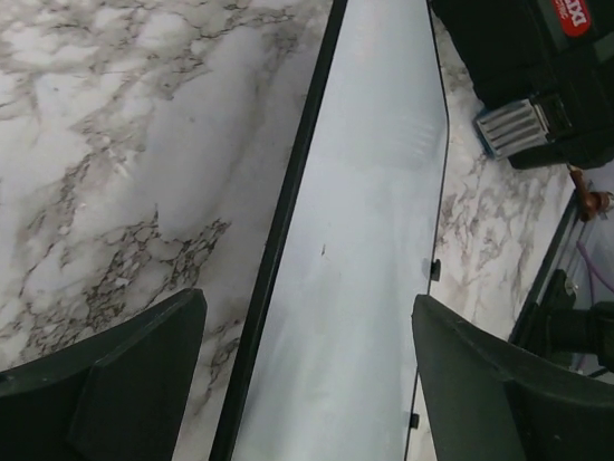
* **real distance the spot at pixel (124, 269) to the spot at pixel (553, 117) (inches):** 19.5
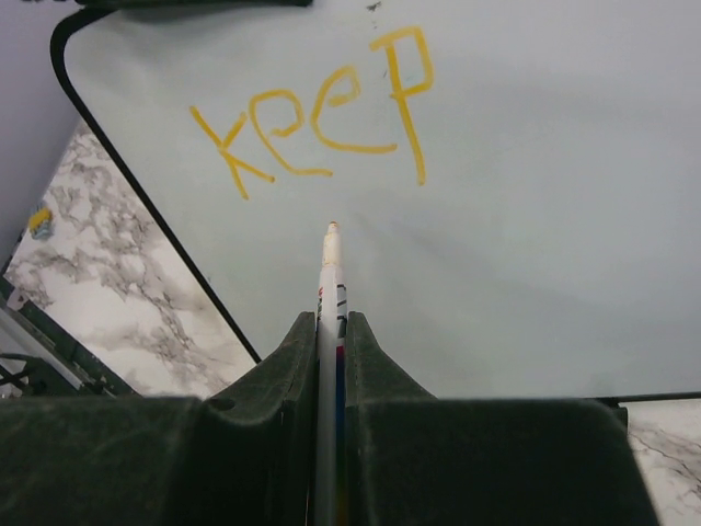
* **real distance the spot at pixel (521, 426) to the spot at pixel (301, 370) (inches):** 2.5
